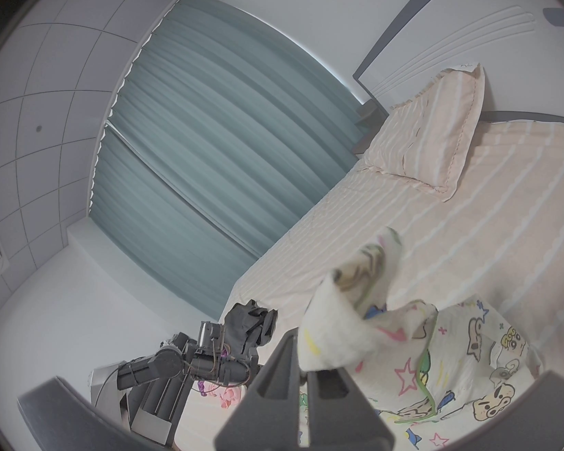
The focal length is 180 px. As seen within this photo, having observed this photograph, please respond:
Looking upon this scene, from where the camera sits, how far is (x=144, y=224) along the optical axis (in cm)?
195.6

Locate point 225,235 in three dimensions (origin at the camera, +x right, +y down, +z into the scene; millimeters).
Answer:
(-617, 101, 1891)

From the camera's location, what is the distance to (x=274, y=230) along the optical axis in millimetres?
1797

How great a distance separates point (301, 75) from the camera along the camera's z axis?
48.12 inches

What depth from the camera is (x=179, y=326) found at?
217.0 cm

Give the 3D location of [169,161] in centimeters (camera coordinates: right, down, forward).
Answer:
(-115.8, -66.5, 163.4)

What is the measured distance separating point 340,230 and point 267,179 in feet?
3.484

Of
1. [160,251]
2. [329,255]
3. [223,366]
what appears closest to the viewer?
[223,366]

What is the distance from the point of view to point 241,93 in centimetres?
132.6

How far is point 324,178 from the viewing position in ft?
5.084

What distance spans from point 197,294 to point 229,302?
1218 millimetres

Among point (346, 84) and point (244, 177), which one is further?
point (244, 177)

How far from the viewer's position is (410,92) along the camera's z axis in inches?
23.67

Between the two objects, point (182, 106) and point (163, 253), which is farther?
point (163, 253)

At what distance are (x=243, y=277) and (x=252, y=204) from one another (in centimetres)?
70.5

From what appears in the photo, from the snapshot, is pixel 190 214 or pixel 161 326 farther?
pixel 161 326

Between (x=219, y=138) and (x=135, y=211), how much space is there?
145.7 centimetres

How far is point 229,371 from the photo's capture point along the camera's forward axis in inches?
10.87

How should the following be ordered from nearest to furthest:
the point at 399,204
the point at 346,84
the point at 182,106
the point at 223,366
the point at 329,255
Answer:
the point at 223,366, the point at 399,204, the point at 329,255, the point at 346,84, the point at 182,106

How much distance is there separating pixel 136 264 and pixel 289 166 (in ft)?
8.617

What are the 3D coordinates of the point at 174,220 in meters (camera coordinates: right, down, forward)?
(-1.231, -0.074, 1.888)

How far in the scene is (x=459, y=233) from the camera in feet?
0.860

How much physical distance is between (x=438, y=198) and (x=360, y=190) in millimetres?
467
